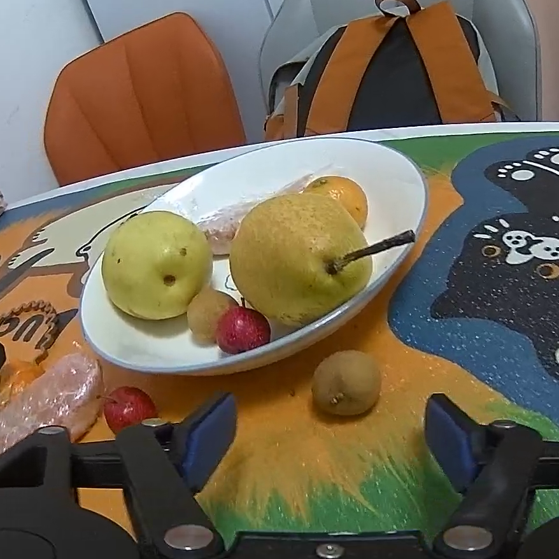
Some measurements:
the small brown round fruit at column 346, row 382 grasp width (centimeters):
2.7
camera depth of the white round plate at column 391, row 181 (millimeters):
267
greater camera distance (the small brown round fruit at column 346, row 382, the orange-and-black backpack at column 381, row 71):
orange-and-black backpack
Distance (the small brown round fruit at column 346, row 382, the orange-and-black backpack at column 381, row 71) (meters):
0.545
